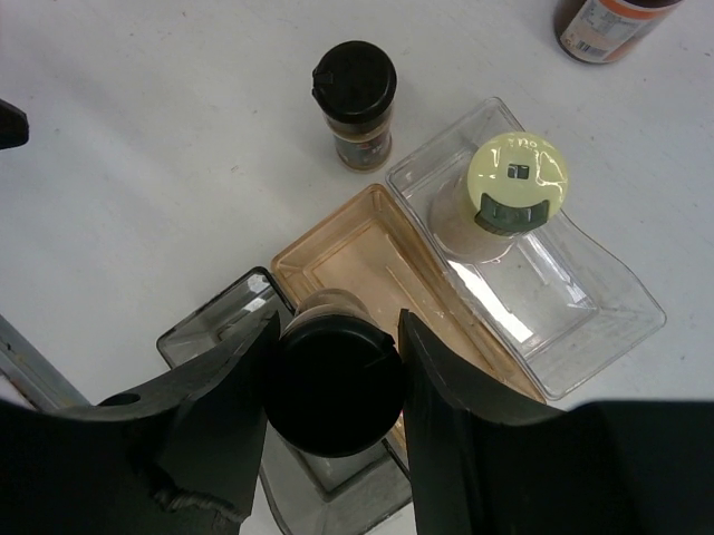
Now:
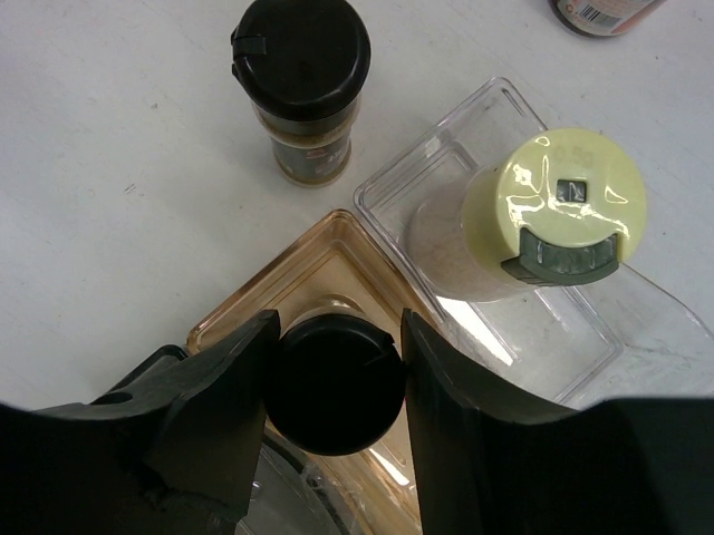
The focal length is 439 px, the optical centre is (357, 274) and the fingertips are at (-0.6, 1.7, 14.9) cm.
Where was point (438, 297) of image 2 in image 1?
[448, 258]
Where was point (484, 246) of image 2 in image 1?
[465, 208]
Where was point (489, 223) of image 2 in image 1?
[465, 191]
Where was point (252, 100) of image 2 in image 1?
[323, 112]
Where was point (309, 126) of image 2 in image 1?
[357, 127]
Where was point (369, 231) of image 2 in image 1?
[397, 202]
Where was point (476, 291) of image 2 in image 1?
[472, 249]
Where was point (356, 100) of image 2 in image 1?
[389, 110]
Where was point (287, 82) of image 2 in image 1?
[344, 100]
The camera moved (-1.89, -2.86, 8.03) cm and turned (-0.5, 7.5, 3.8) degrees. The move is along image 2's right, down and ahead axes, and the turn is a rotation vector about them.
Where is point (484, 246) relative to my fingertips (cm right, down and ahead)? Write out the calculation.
Match in image 1: (465, 208)
Lens distortion: small
Corrected for the turn = (465, 208) rotated by (0.5, -7.5, -3.8) degrees = (401, 201)
Parallax in x = 401 - 484 = -83 px
Pixels from centre = 401 - 357 = 44 px
Depth = (focal length × move right - pixels from centre × move ahead) / parallax = (439 × (-1.89) - 44 × 8.03) / (-83) = (-829.71 - 353.32) / (-83) = -1183.03 / (-83) = 14.3 cm
Right of the camera = (x - centre x) × depth / focal length = (484 - 357) × 14.3 / 439 = 4.1 cm
Down from the camera = (y - centre y) × depth / focal length = (246 - 274) × 14.3 / 439 = -0.9 cm
Offset = (right, down, depth) - fingertips = (4.1, -0.9, 14.3) - (-0.6, 1.7, 14.9) = (4.7, -2.6, -0.6) cm
Is that point where the fingertips would close? no
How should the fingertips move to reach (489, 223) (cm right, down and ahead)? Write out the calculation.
Match in image 1: (465, 191)
Lens distortion: small
Corrected for the turn = (465, 191) rotated by (0.5, -7.5, -3.8) degrees = (400, 184)
Parallax in x = 400 - 489 = -89 px
Pixels from centre = 400 - 357 = 43 px
Depth = (focal length × move right - pixels from centre × move ahead) / parallax = (439 × (-1.89) - 43 × 8.03) / (-89) = (-829.71 - 345.29) / (-89) = -1175 / (-89) = 13.2 cm
Right of the camera = (x - centre x) × depth / focal length = (489 - 357) × 13.2 / 439 = 4.0 cm
Down from the camera = (y - centre y) × depth / focal length = (223 - 274) × 13.2 / 439 = -1.5 cm
Offset = (right, down, depth) - fingertips = (4.0, -1.5, 13.2) - (-0.6, 1.7, 14.9) = (4.6, -3.2, -1.7) cm
Is that point where the fingertips would close? no
